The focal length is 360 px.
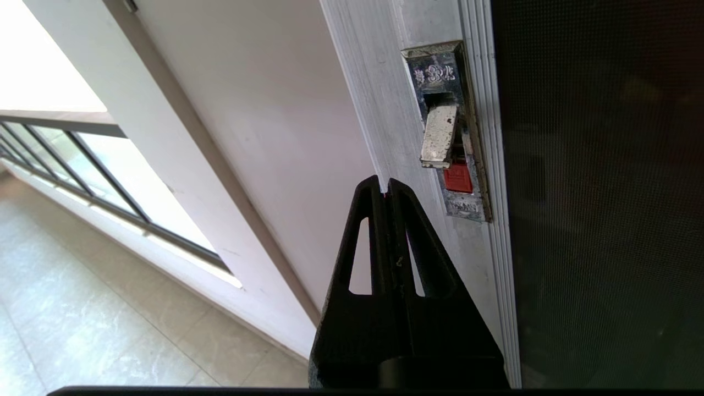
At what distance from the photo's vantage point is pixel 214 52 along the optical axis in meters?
0.557

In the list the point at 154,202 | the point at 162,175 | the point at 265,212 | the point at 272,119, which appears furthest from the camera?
the point at 154,202

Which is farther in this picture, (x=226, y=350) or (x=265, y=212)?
(x=226, y=350)

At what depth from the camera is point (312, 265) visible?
0.911 metres

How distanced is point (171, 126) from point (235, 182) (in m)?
0.184

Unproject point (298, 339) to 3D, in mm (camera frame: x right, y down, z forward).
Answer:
(-213, 563, 1411)

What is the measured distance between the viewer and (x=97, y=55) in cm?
76.8

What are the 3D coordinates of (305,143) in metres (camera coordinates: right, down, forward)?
(-0.075, -0.089, 0.573)

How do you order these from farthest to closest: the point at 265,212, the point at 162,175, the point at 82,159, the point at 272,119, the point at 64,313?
the point at 64,313
the point at 82,159
the point at 162,175
the point at 265,212
the point at 272,119

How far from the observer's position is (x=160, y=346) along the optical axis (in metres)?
2.031

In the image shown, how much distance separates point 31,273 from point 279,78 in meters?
4.028

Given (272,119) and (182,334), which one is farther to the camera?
(182,334)

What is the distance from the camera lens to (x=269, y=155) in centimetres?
67.1

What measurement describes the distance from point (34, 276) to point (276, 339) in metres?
2.898

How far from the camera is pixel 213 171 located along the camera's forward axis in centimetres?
80.2

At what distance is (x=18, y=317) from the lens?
2.741m

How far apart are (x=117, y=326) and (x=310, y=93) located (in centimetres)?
252.0

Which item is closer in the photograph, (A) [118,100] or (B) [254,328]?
(A) [118,100]

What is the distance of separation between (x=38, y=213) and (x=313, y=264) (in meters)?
5.129

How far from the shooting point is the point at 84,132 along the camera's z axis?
1.453 metres

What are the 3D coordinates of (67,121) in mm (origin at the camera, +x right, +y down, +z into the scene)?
(-1259, -339, 1554)

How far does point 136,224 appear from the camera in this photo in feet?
7.062

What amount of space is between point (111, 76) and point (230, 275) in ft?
3.112
